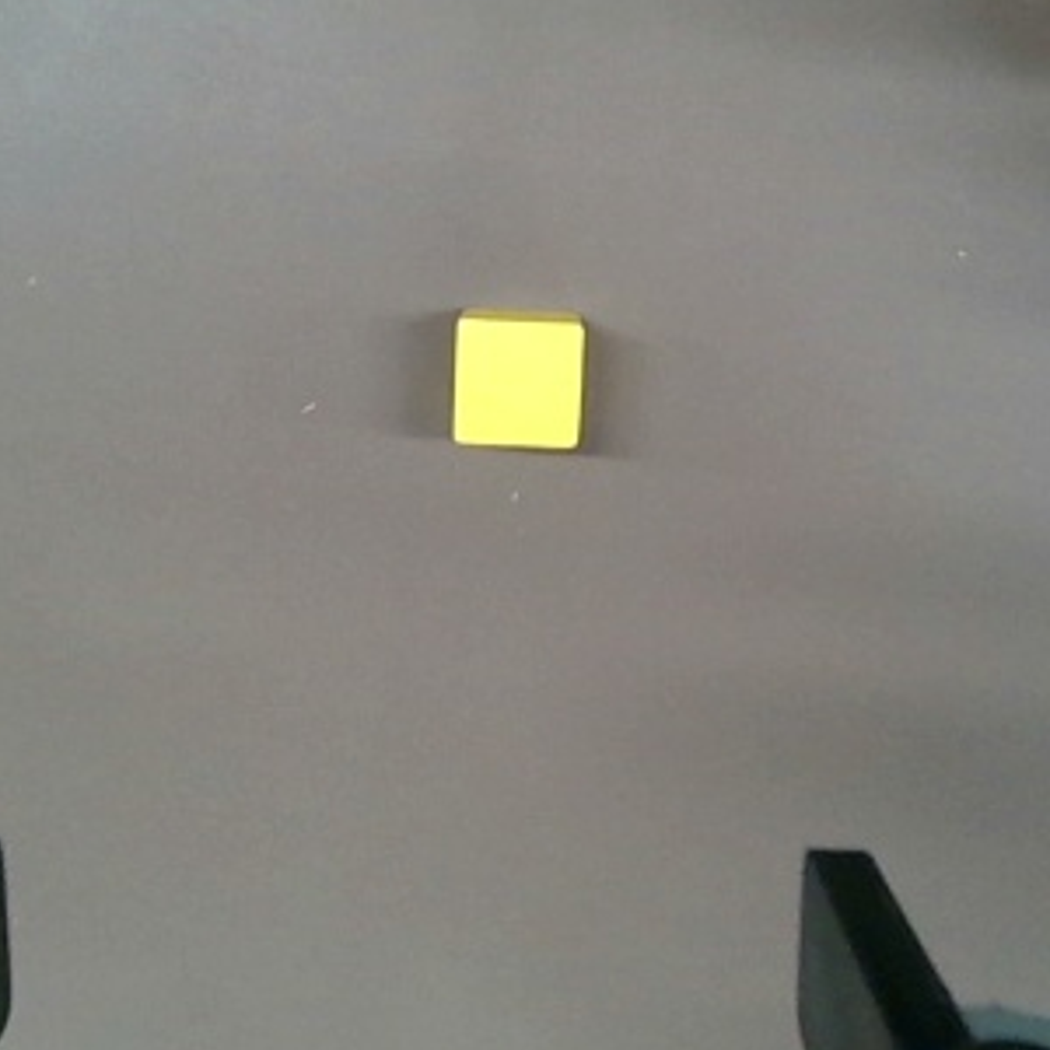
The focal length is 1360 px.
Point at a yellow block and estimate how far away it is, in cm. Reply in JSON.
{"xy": [516, 400], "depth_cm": 53.5}
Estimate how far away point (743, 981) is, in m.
0.620
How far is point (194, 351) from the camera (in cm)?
58.3
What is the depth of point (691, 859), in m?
0.612
